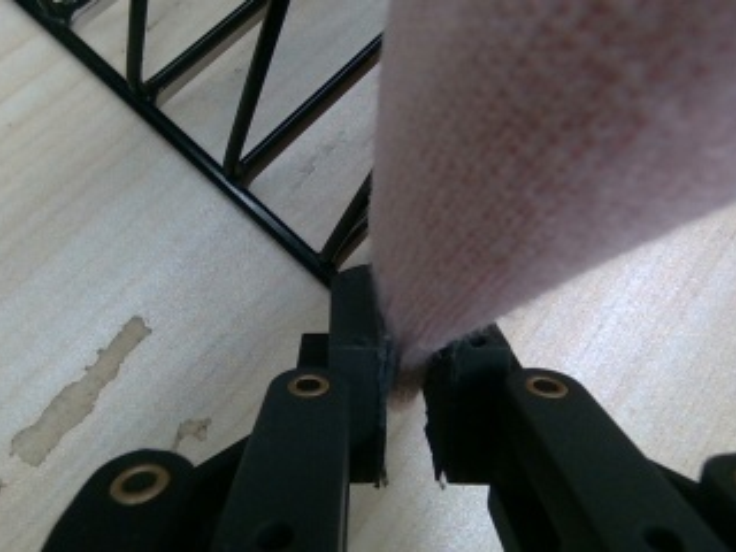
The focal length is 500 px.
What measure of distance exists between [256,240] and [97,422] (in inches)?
2.17

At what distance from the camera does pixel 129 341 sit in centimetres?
11.5

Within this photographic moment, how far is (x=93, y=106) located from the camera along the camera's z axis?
12.5 centimetres

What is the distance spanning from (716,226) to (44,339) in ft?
0.577

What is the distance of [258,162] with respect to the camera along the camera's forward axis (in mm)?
125

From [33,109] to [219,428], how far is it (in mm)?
94

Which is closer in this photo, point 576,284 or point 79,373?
point 79,373

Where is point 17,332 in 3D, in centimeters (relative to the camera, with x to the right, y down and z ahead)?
(-8.1, 1.3, 11.2)

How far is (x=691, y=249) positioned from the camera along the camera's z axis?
138 mm

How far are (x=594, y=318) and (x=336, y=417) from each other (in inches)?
3.58

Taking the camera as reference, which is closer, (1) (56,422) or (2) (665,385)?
(1) (56,422)

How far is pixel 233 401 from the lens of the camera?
0.378 ft

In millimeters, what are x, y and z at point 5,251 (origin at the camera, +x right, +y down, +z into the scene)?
(-87, -6, 115)

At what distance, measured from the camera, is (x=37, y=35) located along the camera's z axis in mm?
128

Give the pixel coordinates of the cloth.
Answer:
(576, 148)

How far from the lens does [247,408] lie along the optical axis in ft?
0.378

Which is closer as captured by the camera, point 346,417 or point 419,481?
point 346,417

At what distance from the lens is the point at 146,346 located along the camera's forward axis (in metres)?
0.115
